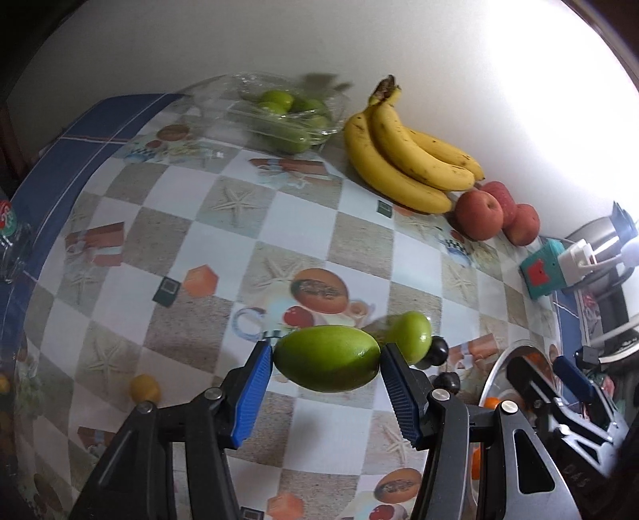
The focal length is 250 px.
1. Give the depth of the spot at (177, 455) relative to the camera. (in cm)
Somewhere near 13.0 centimeters.
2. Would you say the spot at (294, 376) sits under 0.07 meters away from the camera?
no
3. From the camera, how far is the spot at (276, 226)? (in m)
It's roughly 0.229 meters from the lens.
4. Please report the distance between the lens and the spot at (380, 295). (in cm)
The camera is 23.0 centimeters from the spot at (380, 295).
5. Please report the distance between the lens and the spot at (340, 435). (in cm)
It's roughly 17.3 centimeters from the lens.
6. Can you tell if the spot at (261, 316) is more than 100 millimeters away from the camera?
yes
